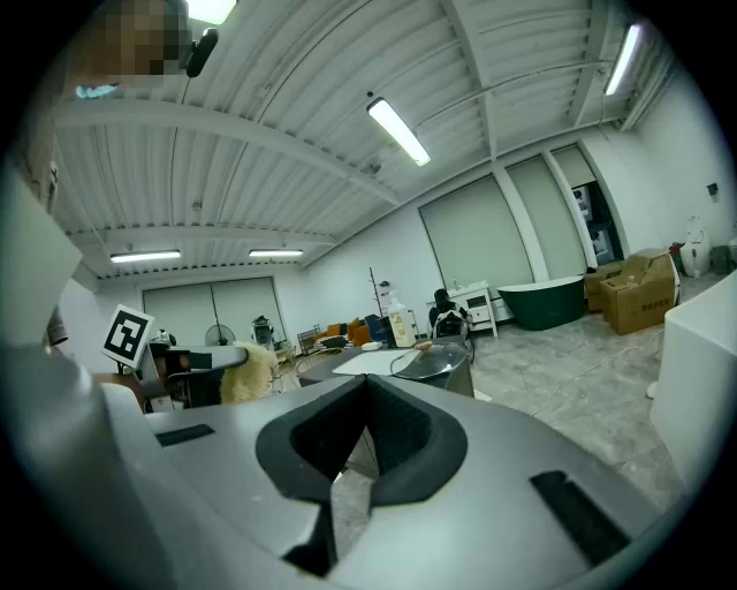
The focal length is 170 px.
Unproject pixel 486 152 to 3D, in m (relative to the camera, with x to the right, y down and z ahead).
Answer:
(2.005, -2.345, 2.130)

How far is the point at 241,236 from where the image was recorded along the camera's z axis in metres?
2.629

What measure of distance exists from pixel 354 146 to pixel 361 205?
4.915 feet

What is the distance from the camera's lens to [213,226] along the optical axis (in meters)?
2.233

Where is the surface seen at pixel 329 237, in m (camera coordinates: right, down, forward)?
(-0.981, -1.358, 4.285)

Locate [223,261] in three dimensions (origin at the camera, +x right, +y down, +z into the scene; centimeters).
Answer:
(-357.0, -74.1, 354.3)

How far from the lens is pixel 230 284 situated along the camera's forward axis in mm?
3914

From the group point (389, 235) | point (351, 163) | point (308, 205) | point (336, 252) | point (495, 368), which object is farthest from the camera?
point (336, 252)

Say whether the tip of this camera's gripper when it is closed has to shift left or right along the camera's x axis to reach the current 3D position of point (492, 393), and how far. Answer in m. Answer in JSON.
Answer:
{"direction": "right", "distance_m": 1.064}

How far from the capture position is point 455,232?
298.9cm

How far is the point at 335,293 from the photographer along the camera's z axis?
4.775 m

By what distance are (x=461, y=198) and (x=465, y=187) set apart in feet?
0.818

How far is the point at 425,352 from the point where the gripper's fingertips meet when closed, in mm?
703

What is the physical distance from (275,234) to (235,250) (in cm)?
118.6

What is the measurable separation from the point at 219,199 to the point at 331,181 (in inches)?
65.08

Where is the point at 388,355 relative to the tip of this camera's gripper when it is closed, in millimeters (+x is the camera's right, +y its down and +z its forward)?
(114, 286, 768)

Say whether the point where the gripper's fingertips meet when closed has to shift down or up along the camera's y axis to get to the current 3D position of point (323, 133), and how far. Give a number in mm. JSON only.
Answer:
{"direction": "up", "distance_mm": 1797}

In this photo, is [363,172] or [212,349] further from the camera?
[363,172]

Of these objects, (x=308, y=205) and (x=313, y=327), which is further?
(x=313, y=327)

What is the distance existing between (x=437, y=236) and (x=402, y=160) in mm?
1552

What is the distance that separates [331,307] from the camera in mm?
4929

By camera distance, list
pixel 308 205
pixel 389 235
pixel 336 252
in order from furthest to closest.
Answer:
pixel 336 252 > pixel 389 235 > pixel 308 205

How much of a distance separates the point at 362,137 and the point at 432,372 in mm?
2449

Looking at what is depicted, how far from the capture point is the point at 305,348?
4742mm

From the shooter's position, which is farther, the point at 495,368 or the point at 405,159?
the point at 405,159

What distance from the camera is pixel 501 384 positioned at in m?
1.220

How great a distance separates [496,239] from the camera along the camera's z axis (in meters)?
2.573
